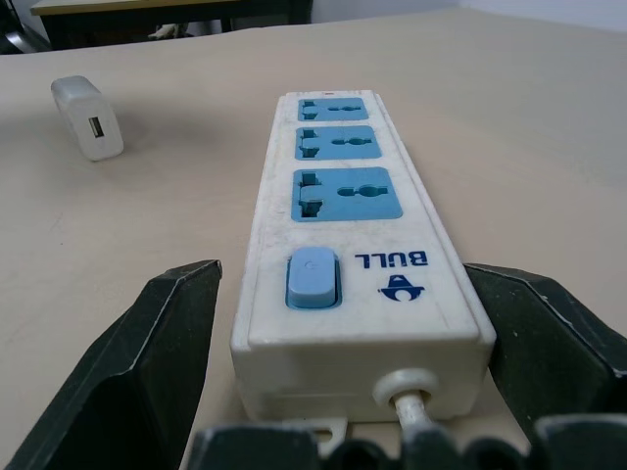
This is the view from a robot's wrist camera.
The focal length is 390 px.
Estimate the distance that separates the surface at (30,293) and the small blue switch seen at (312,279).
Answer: around 0.121 metres
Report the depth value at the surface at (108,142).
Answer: around 0.226 metres
